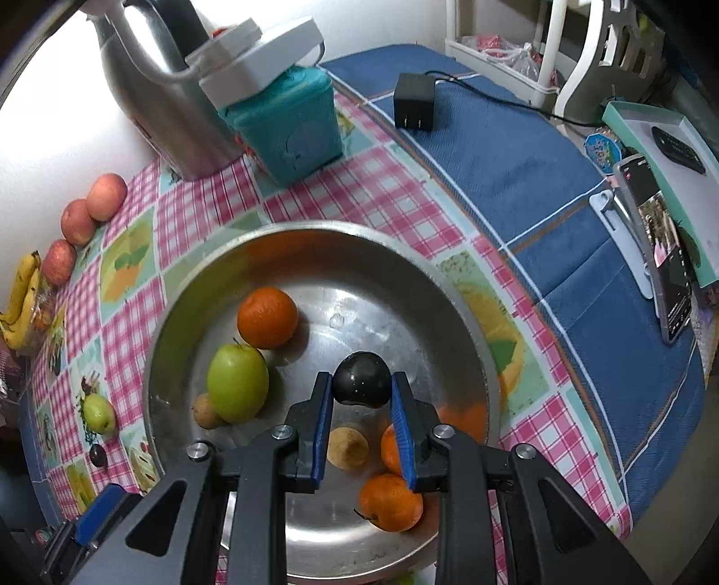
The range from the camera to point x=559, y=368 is 15.0 centimeters.
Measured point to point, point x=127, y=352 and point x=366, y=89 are 40.1 centimeters apart.
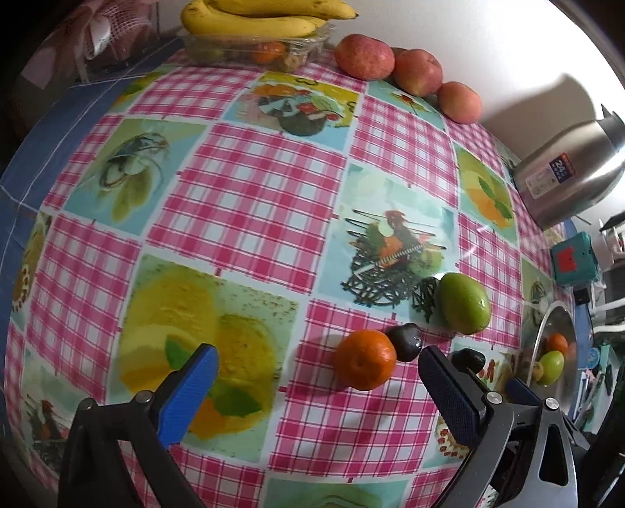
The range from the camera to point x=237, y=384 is 13.2 centimeters.
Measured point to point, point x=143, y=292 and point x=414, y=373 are 20.2 centimeters apart.
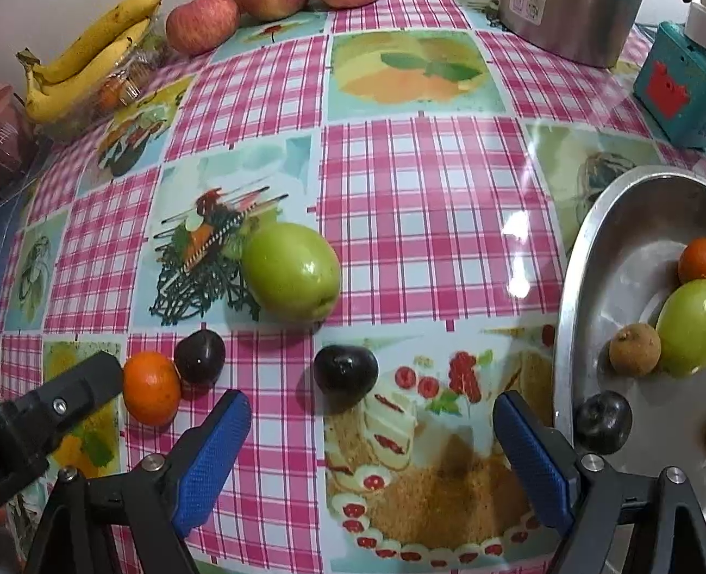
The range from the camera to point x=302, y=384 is 14.7 centimeters.
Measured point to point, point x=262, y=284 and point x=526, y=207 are 13.6 centimeters apart.
